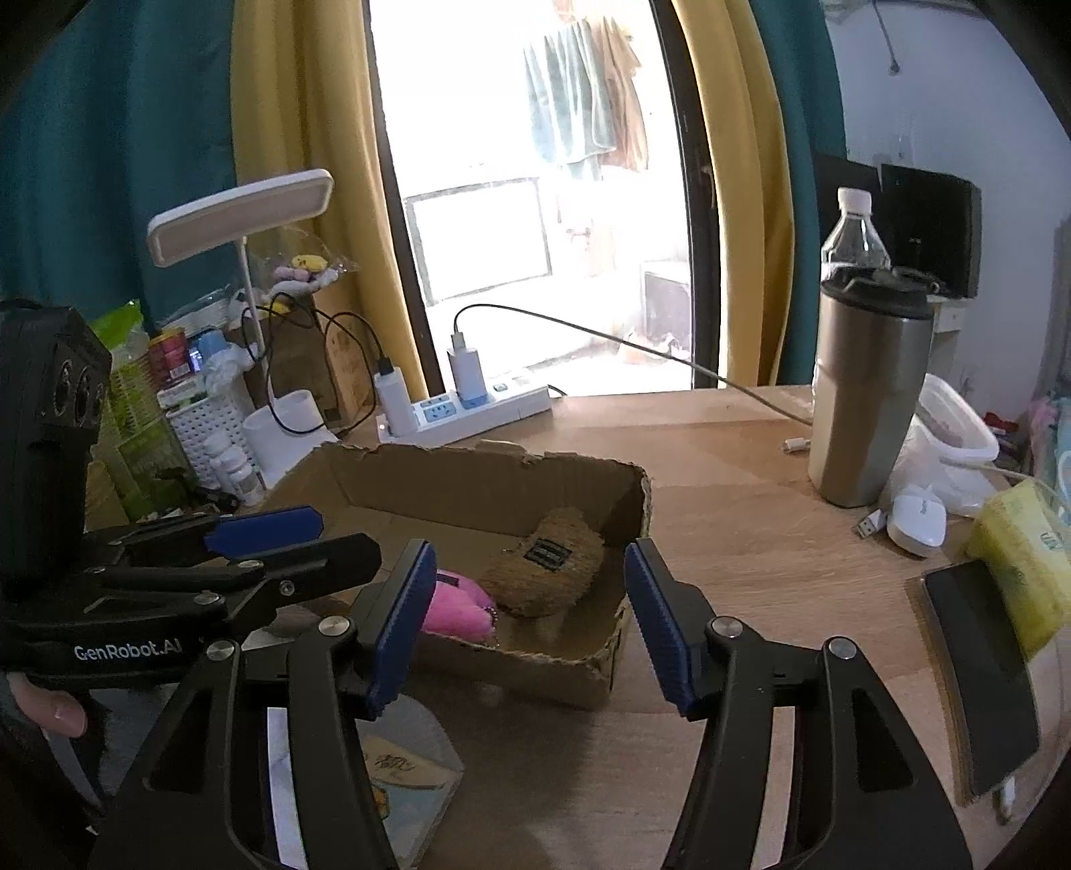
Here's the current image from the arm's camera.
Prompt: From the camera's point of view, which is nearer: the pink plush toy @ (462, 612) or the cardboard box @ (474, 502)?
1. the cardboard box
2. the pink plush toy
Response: 2

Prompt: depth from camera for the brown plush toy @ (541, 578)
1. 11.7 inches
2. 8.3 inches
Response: 2

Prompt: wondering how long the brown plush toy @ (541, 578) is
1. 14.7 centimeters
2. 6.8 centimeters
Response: 2

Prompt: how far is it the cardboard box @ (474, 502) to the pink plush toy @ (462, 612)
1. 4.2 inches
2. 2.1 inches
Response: 1

